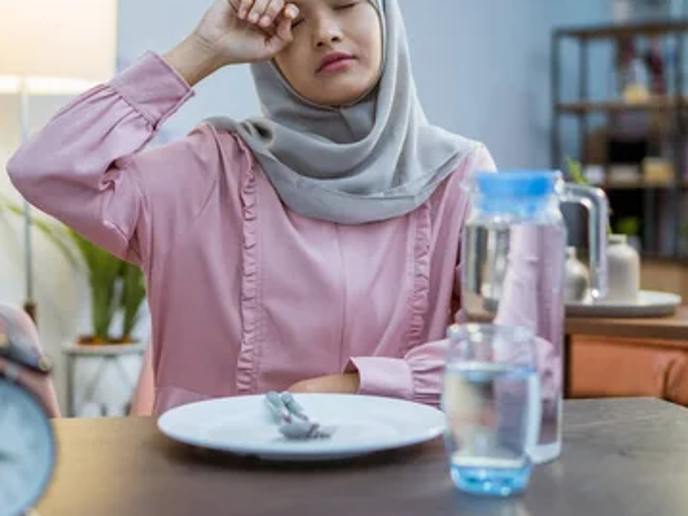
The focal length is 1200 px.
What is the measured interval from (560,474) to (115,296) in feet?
8.97

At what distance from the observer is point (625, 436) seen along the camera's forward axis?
3.49 feet

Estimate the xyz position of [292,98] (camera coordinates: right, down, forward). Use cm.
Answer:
(-8, -24, 179)

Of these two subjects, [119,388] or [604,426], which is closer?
[604,426]

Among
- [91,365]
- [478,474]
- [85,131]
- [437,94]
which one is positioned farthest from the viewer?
[437,94]

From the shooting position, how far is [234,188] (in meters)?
1.70

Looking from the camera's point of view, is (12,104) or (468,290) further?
(12,104)

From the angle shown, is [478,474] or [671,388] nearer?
[478,474]

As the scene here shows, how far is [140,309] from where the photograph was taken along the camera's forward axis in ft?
12.1

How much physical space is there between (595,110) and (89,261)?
4.01m

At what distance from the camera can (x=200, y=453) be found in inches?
38.1

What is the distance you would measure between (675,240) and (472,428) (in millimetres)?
6226

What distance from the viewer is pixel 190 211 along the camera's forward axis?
1.68m

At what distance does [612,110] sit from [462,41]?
137 cm

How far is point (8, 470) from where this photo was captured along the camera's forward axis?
0.72 metres

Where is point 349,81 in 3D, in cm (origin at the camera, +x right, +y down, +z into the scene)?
(1, -25, 171)

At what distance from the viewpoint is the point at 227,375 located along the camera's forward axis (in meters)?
1.67

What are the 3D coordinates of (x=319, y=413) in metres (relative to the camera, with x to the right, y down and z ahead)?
(-0.02, 0.14, 1.08)

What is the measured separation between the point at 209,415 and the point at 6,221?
8.07 feet

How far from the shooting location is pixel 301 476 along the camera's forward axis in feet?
2.95

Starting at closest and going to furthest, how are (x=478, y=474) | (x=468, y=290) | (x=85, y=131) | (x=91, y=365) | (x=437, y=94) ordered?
(x=478, y=474) → (x=468, y=290) → (x=85, y=131) → (x=91, y=365) → (x=437, y=94)

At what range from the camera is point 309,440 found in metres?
0.98

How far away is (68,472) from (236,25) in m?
0.87
